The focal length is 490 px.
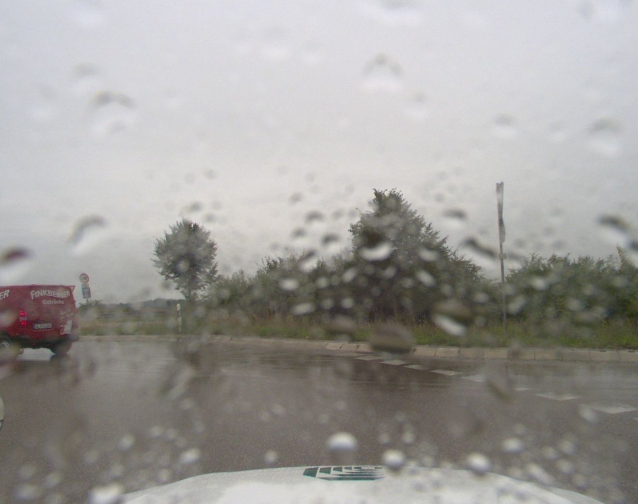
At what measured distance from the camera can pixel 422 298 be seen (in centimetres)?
1761

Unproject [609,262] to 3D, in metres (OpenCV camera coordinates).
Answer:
(14.33, 0.52, 23.35)

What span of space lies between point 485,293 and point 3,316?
54.8ft

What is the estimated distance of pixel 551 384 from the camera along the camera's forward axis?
6.98m

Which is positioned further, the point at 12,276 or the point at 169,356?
the point at 169,356

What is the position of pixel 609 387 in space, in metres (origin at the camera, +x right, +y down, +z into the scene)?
(4.12, 1.89, 6.60)

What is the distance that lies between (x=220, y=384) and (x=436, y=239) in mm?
13755

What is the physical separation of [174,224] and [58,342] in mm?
15168

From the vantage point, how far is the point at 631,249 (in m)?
25.6

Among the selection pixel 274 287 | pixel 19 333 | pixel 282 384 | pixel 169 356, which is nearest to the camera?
pixel 282 384

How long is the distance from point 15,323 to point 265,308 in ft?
36.7

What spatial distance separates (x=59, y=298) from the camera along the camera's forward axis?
12.8 m

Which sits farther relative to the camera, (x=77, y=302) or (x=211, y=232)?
(x=211, y=232)

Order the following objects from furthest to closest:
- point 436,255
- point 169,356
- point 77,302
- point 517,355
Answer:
point 436,255
point 169,356
point 77,302
point 517,355

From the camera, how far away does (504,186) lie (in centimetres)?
1134

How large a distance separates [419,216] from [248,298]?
9.28 metres

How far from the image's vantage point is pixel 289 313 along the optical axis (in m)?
21.7

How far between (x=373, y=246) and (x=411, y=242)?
146cm

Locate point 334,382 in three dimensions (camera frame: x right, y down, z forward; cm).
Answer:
(27, 206, 766)

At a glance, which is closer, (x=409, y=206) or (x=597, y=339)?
(x=597, y=339)

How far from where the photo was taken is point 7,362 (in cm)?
1219

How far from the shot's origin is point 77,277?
28.2 m

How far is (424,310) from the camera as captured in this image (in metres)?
21.0
